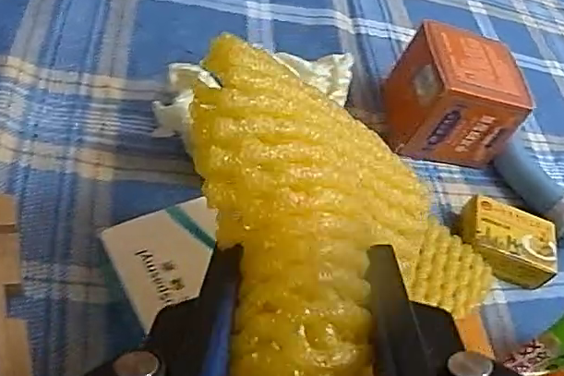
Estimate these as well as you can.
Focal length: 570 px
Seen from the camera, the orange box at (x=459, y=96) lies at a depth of 8.7in.
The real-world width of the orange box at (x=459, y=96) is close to 2.6in.
